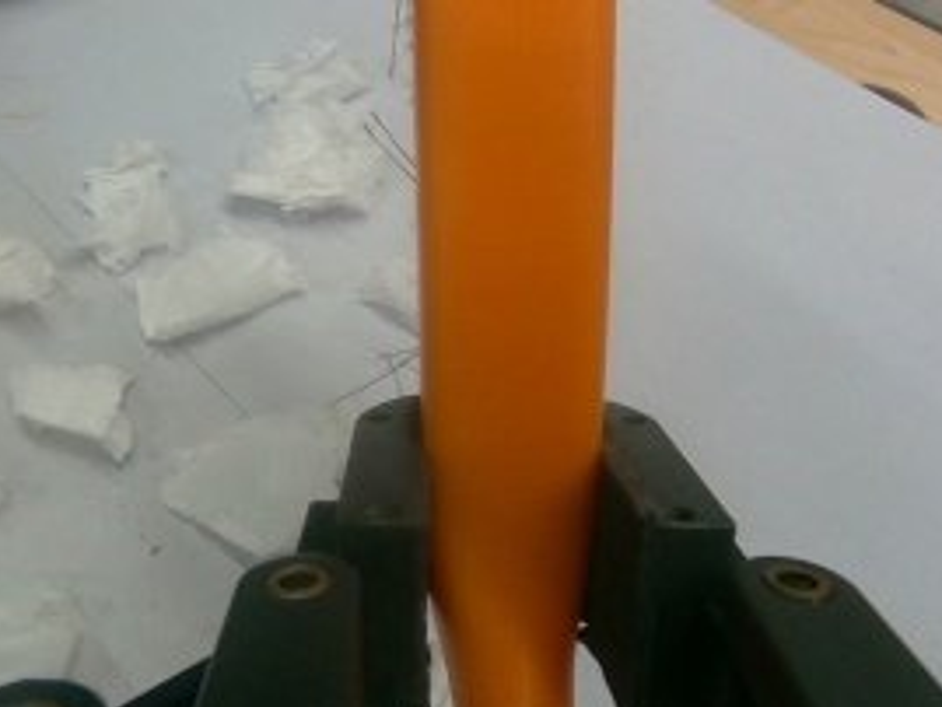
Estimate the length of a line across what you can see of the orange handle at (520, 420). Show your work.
True span ≈ 2.0 cm
Edges: (425, 420), (600, 420)
Apparent span = 600 − 425 = 175 px
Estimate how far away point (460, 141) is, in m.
0.080
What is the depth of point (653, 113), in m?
0.318
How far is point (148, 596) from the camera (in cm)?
21.4
